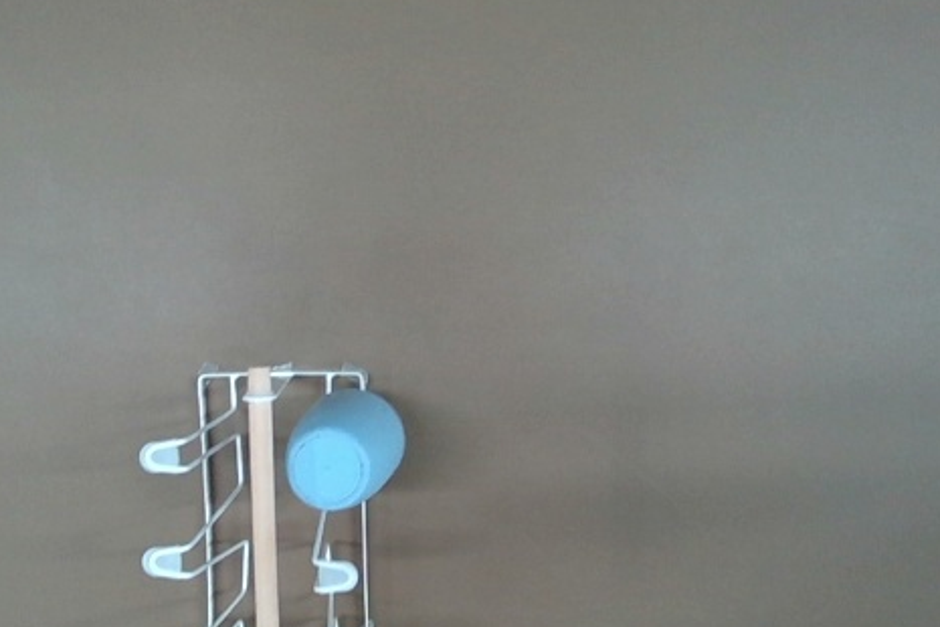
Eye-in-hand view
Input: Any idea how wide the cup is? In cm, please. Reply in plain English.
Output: Side to side, the width of the cup is about 6.8cm.
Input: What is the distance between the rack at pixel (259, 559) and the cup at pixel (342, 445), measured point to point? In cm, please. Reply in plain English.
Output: Between the rack and the cup, the distance is 8.4cm.
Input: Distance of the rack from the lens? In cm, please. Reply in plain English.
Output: The depth of the rack is 47.2cm.
